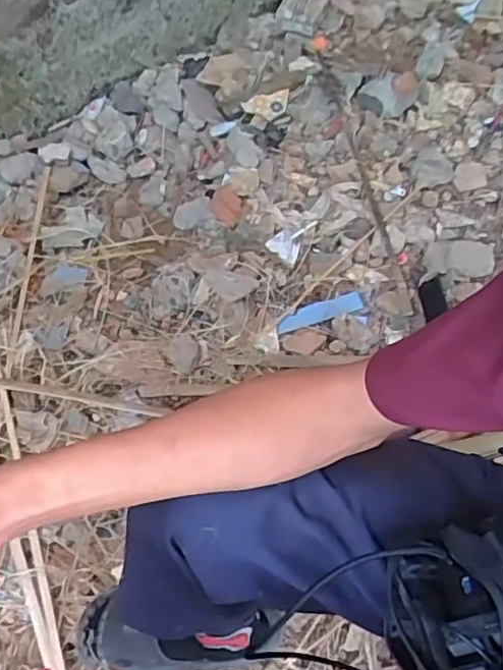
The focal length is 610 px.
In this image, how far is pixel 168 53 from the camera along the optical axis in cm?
174.7

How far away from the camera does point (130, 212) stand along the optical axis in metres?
1.49

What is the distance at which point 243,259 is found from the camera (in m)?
1.35

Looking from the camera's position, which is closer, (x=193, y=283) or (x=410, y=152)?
(x=193, y=283)

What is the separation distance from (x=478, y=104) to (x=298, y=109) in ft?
1.62

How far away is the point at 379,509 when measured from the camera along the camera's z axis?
537mm

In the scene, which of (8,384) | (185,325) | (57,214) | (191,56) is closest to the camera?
(8,384)

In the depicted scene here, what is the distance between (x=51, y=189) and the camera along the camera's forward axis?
4.922ft

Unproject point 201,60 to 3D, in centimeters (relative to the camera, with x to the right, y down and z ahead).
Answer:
(-13.8, -75.2, 173.4)

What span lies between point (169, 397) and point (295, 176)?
67.4 cm

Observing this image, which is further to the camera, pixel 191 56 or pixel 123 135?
pixel 191 56

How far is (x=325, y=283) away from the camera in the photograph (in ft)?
4.33

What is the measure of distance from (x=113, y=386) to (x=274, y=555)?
0.75 meters

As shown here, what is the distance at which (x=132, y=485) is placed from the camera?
0.42m

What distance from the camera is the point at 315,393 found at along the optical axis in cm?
46.1

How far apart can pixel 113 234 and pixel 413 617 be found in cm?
114.6

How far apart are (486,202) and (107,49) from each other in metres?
1.01

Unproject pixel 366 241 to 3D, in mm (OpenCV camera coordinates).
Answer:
(254, -205, 1365)

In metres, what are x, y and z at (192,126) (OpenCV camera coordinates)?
(-0.150, -0.537, 1.623)

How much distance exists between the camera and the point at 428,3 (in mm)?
1950

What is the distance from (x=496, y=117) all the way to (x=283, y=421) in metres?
1.49

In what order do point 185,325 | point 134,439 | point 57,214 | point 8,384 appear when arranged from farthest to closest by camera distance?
1. point 57,214
2. point 185,325
3. point 8,384
4. point 134,439
